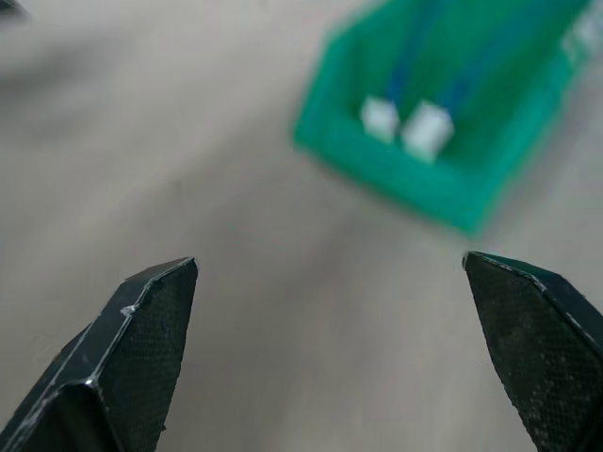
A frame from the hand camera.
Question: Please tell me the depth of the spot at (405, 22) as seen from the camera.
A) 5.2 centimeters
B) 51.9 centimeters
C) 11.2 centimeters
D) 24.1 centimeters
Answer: D

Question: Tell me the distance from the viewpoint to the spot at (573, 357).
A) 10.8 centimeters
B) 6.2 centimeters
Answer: B

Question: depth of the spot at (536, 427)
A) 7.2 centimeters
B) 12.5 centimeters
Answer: A

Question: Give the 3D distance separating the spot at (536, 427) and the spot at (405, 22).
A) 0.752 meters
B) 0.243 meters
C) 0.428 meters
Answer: B

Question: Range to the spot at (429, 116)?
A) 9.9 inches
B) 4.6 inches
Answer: A

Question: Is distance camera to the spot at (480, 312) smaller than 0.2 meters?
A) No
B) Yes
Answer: B

